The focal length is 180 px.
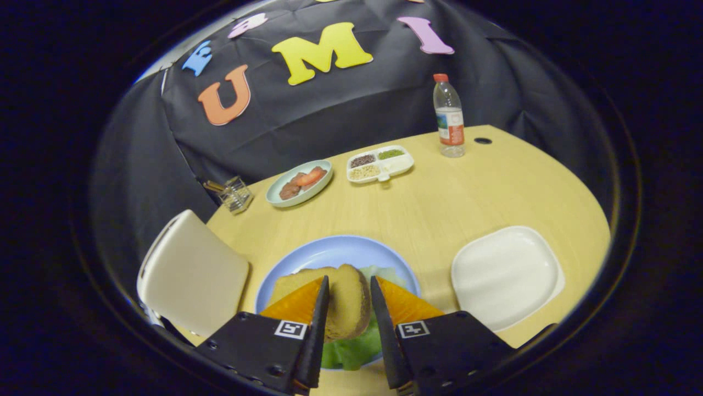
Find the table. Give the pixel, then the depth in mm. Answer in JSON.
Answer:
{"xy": [439, 204], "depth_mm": 269}

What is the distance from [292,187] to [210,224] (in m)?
0.402

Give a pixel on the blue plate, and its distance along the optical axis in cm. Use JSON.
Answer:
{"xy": [328, 252], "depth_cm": 23.2}

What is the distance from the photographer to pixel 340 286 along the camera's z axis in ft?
0.438

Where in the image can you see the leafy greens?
[351, 346]

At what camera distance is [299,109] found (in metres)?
0.575

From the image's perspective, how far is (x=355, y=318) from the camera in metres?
0.103

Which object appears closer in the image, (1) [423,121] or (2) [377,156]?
(2) [377,156]

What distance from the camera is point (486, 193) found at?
0.249m

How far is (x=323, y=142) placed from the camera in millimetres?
665

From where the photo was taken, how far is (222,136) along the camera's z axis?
58.6 cm

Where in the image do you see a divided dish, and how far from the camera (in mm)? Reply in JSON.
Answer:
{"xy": [380, 164], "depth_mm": 414}

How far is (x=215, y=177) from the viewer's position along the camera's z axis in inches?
27.71

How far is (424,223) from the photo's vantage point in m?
0.245

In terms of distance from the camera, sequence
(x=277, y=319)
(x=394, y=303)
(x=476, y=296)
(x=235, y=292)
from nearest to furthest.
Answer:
(x=277, y=319)
(x=394, y=303)
(x=476, y=296)
(x=235, y=292)

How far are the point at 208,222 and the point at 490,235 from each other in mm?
838

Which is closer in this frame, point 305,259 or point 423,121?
point 305,259

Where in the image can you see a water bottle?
[448,117]

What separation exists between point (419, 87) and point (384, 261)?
71.5 centimetres

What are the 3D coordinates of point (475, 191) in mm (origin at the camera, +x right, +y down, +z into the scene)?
(213, -23, 264)

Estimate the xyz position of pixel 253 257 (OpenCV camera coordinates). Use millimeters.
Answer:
(-195, 119, 278)

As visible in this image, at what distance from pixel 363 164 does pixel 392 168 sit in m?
0.089
